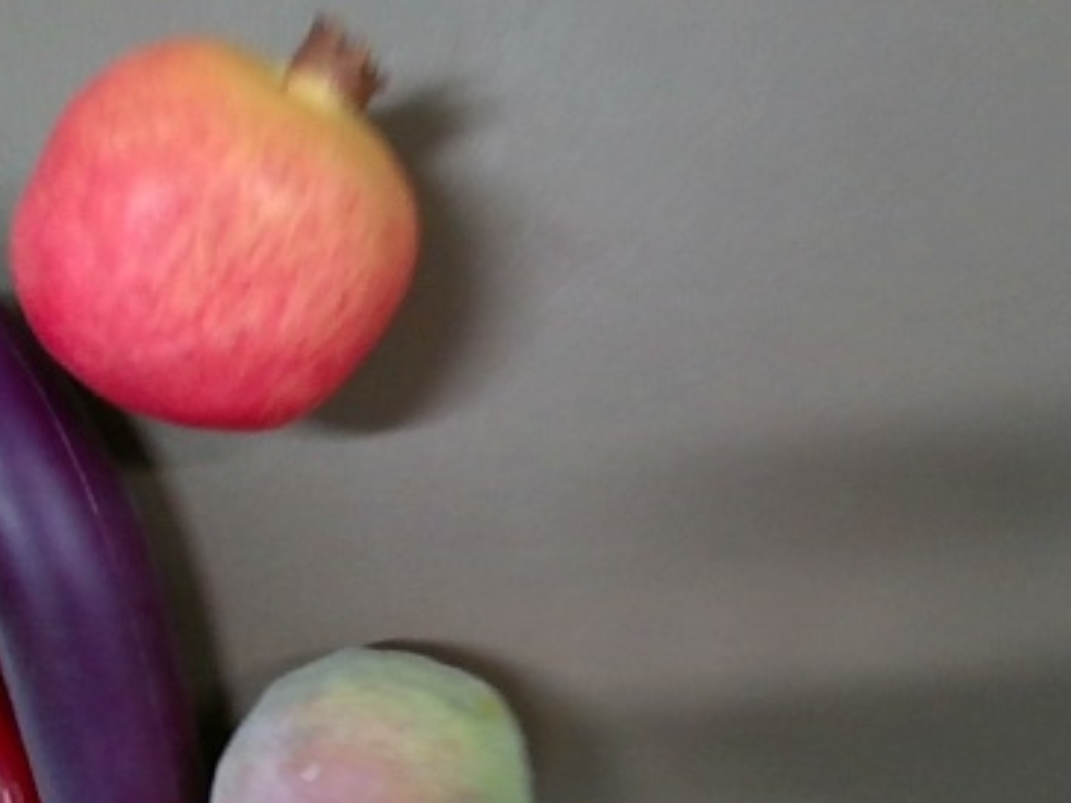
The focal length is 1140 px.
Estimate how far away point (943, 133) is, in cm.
24.8
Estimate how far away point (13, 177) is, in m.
0.284
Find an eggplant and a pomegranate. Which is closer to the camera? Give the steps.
Eggplant: pixel (16, 466), depth ≈ 25.5 cm
Pomegranate: pixel (213, 248), depth ≈ 20.7 cm
Comparison: 20.7 < 25.5
Closer to the camera: pomegranate
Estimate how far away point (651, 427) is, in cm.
26.8
